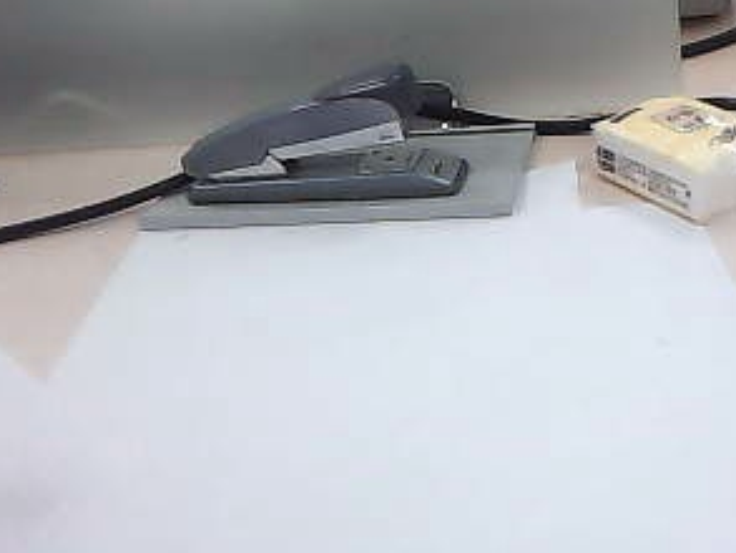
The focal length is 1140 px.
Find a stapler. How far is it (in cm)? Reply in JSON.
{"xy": [327, 147], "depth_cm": 53.8}
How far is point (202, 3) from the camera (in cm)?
60.0
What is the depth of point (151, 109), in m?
0.64
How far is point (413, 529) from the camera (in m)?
0.34
